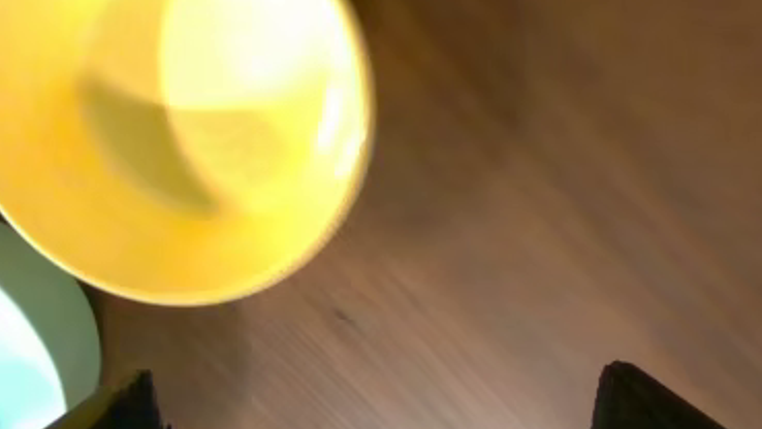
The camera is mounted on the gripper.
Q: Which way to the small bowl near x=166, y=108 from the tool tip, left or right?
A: left
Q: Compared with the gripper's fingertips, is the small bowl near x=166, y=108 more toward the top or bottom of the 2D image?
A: top
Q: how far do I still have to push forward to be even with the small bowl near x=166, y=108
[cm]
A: approx. 14.9 cm
